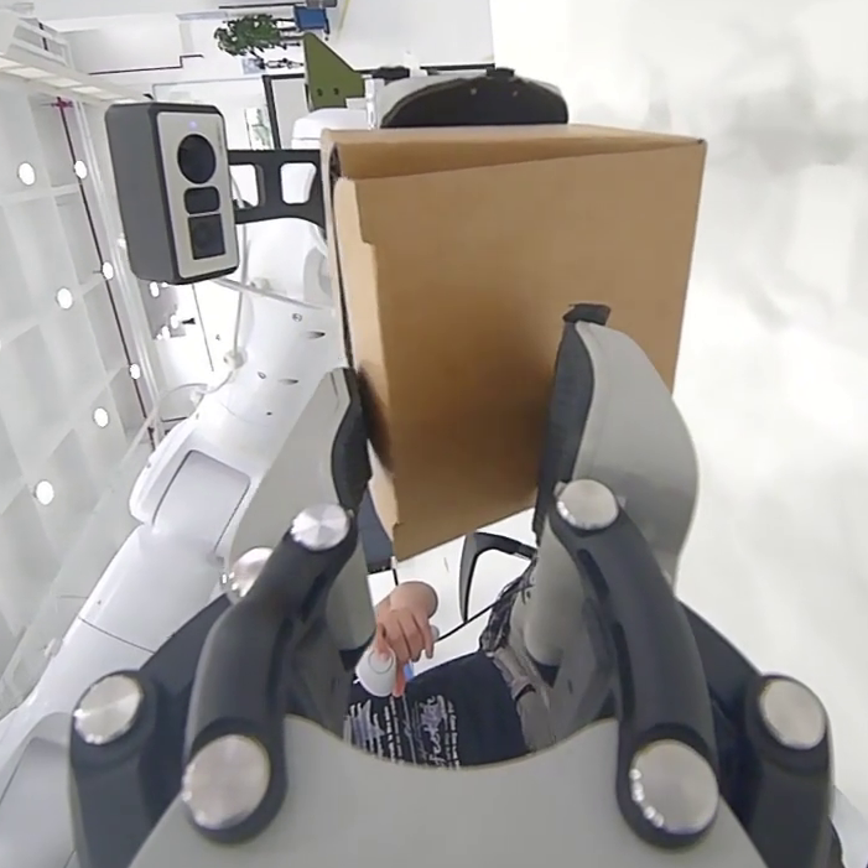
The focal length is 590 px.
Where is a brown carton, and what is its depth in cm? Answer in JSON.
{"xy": [466, 242], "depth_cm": 11.0}
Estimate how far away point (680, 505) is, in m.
0.093
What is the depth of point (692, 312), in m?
0.349
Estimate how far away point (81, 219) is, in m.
5.506
